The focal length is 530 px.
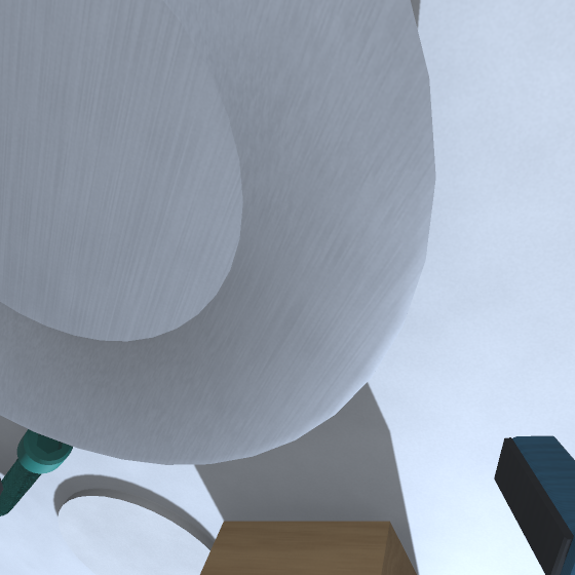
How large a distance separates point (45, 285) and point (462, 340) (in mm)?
126

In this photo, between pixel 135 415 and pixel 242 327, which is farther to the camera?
pixel 135 415

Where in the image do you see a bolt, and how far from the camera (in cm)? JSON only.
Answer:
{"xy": [35, 460], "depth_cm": 20.1}

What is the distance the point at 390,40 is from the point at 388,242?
0.039m

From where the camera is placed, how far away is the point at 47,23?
0.120 meters

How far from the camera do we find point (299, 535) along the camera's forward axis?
0.197 metres

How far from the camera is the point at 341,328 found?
13.0 cm

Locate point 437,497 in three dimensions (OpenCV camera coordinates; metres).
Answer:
(0.049, 0.068, 0.172)

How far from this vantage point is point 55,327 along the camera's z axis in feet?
0.582

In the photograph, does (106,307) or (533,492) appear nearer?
(533,492)

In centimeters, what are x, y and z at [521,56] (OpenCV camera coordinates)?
(4.3, -4.3, 9.9)

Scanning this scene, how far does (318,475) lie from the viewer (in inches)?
7.27

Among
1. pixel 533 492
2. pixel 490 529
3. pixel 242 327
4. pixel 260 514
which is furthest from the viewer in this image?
pixel 260 514

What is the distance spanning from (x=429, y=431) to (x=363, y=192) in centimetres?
8.3

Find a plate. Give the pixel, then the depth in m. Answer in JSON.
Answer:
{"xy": [205, 217], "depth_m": 0.135}

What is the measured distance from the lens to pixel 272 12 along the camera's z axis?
0.098 m

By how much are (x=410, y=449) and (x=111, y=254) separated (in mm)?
107

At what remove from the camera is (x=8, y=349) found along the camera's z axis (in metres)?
0.183

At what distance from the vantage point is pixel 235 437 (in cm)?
16.4
